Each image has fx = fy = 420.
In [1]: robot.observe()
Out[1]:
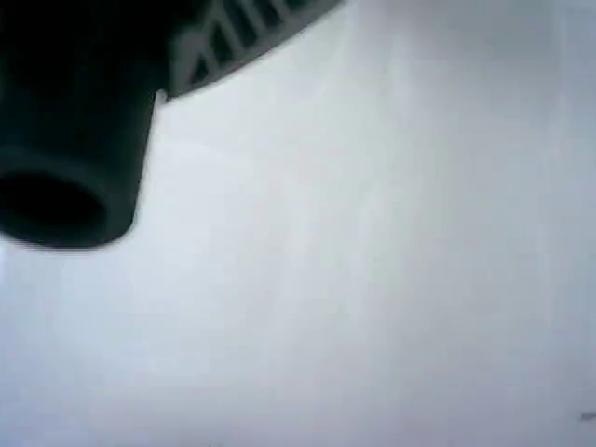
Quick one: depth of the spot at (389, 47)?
~22.4 cm
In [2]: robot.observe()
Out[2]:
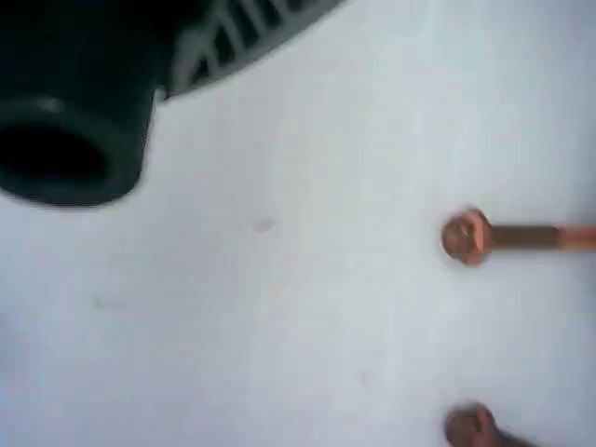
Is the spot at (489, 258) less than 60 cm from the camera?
Yes
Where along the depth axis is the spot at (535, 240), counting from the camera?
~25.7 cm
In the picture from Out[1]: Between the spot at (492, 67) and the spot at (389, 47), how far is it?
~5.7 cm
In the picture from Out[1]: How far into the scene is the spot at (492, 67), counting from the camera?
~22.8 cm
